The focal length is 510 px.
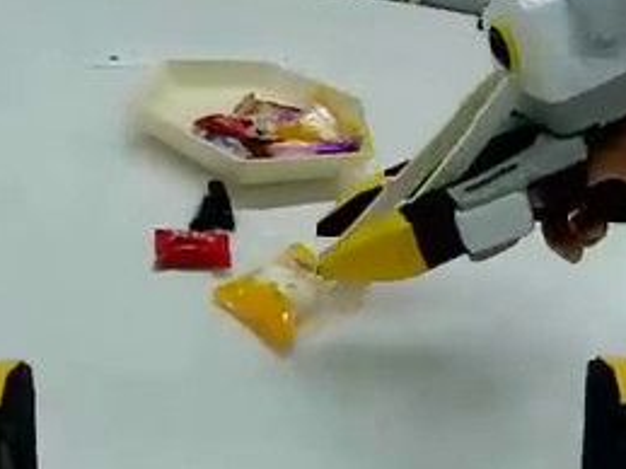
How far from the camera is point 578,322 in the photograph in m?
0.33

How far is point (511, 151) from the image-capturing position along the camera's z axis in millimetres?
235

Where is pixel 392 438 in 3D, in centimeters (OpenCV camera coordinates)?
(3.7, 9.8, 22.9)

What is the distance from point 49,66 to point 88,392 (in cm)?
40.4

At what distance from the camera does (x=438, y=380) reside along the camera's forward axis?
10.40 inches

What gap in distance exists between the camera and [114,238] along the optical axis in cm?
29.7

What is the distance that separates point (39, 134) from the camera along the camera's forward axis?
0.37 m

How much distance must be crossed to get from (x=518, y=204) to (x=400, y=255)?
5.7 centimetres

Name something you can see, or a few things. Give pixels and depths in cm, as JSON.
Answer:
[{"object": "yellow-orange crinkled plastic snack packet", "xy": [269, 296], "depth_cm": 27.5}]

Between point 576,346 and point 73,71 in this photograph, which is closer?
point 576,346

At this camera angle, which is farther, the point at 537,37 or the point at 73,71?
the point at 73,71

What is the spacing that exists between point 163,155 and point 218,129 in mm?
51

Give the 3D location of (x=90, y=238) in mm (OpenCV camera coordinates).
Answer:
(-133, 6, 290)

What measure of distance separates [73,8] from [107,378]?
2.138 ft

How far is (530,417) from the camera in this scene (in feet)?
0.83

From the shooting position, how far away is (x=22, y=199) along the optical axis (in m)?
0.30

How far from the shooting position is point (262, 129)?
15.23 inches

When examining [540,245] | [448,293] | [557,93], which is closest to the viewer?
[557,93]
